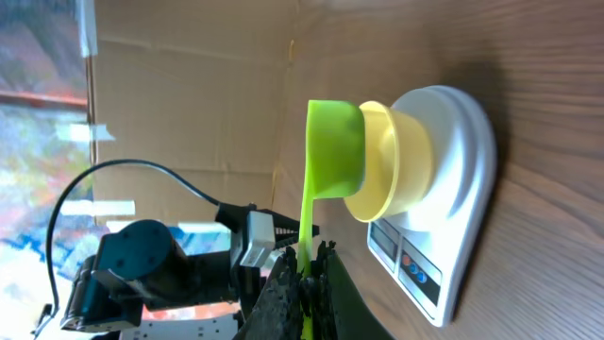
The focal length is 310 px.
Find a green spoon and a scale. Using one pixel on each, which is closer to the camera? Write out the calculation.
Green spoon: at (334, 170), depth ≈ 11.4 cm
Scale: at (420, 241), depth ≈ 30.8 cm
Compare the depths: 11.4 < 30.8
Closer to the camera: green spoon
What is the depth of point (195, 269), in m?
0.332
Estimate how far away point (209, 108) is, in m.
1.005
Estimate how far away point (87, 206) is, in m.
1.018
